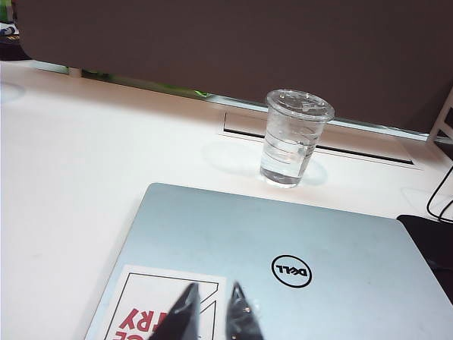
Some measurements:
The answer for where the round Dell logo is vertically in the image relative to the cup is down.
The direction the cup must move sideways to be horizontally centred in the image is left.
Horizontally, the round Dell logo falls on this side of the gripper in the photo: right
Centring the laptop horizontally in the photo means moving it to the left.
